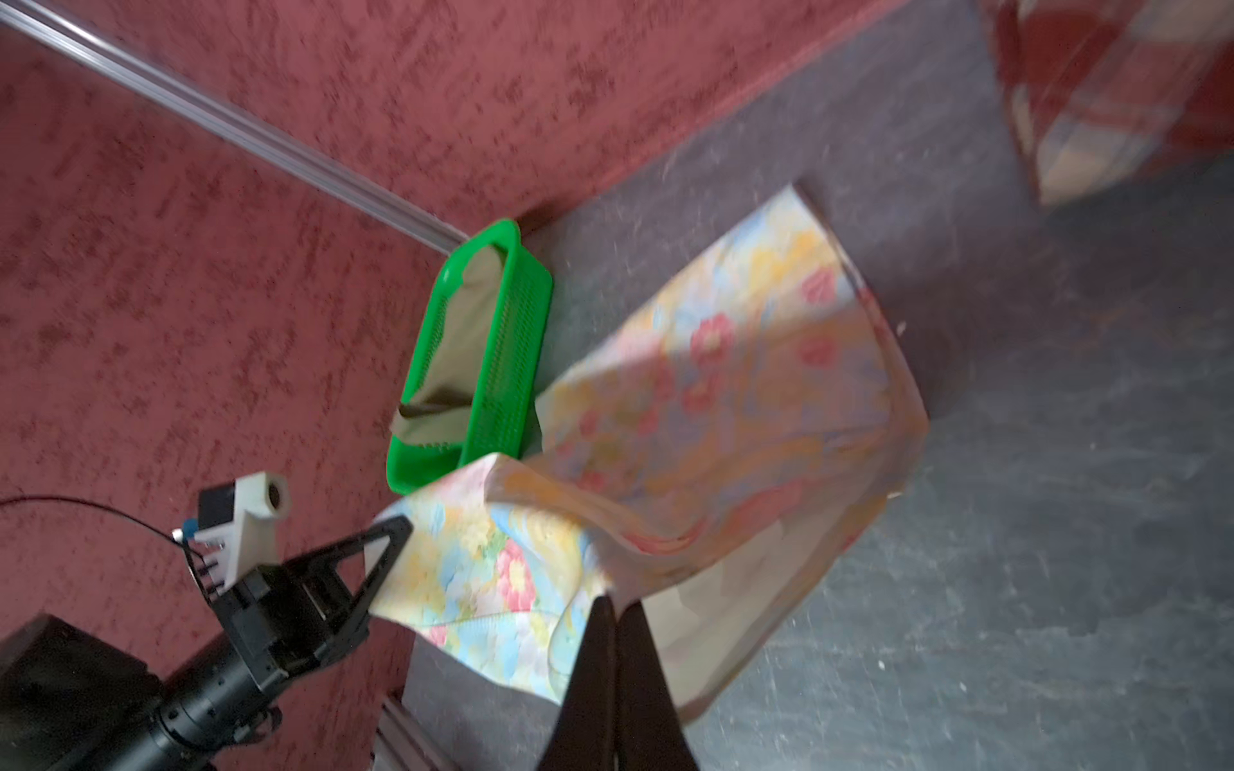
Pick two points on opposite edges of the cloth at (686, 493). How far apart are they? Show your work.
Actual size ≈ 35.5 cm
Edges: (472, 668), (888, 330)
Apparent size = √((888 - 472)² + (668 - 330)²) = 536 px
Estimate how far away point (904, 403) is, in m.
0.28
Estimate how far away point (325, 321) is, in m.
0.69
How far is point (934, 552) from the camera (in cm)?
25.6
